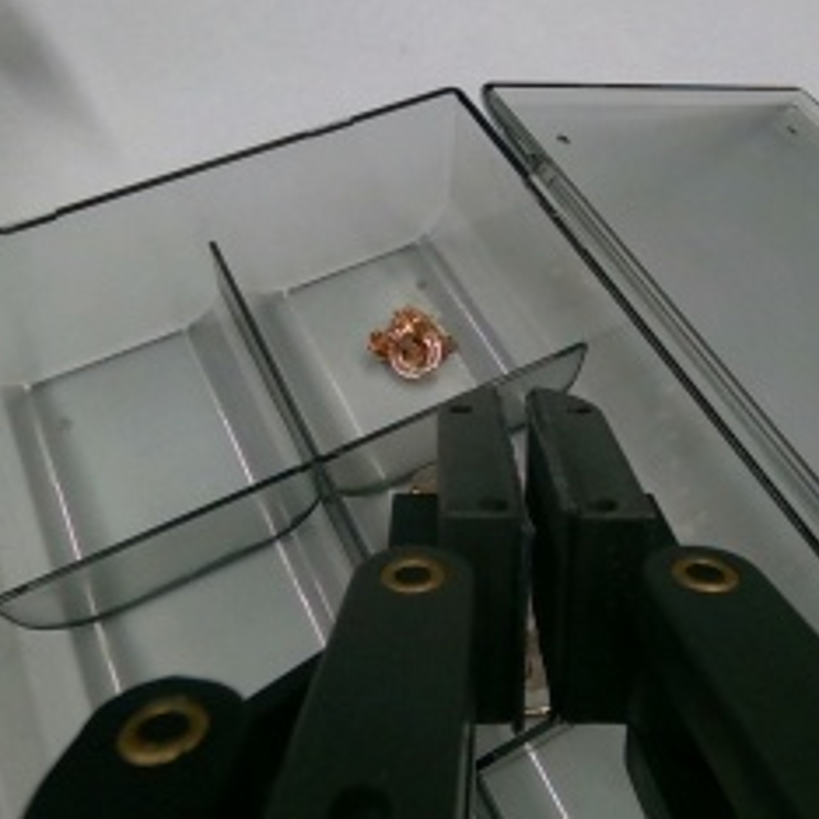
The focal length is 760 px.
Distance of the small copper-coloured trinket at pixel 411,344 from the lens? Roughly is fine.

Around 18 cm

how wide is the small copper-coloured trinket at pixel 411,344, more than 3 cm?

No

